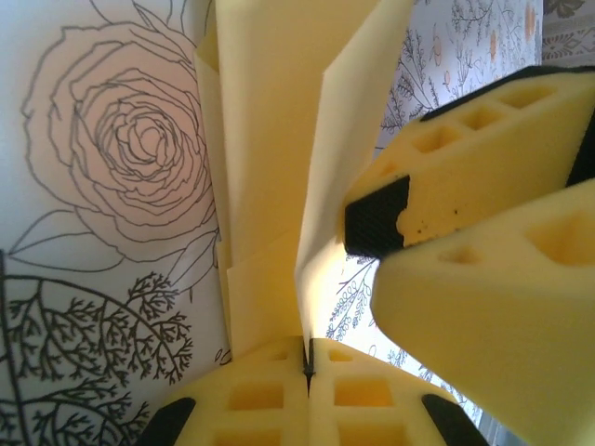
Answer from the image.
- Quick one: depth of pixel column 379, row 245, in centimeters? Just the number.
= 8.8
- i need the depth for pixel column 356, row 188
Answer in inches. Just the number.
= 3.4
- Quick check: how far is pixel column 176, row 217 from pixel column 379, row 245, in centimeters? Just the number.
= 4.7
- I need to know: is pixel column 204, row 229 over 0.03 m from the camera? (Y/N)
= Y.
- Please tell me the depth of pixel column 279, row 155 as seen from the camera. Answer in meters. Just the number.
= 0.085
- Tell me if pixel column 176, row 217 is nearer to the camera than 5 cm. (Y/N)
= N.
